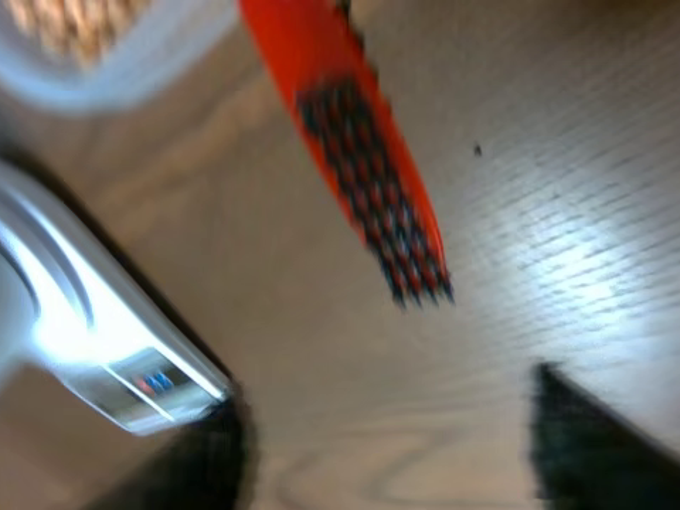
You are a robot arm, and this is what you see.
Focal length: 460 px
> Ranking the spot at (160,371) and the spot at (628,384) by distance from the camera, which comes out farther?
The spot at (160,371)
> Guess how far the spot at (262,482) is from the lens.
Around 37.6 cm
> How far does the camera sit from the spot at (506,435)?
Around 23.2 cm
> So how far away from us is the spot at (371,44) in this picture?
Around 16.1 cm
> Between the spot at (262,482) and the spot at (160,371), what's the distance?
Around 13.8 cm
